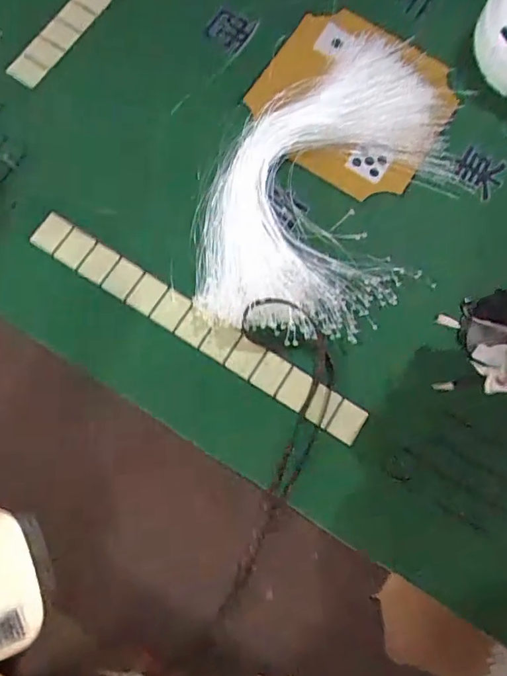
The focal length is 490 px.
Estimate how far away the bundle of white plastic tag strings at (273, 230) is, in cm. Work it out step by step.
Endpoints: (374, 34), (294, 335)
Actual span: about 35.1 cm
Span in pixels = sqrt((374 - 294)^2 + (335 - 34)^2) = 311 px
Distance from the camera = focal length * actual span / span in pixels = 490 * 35.1 / 311 = 55.3 cm
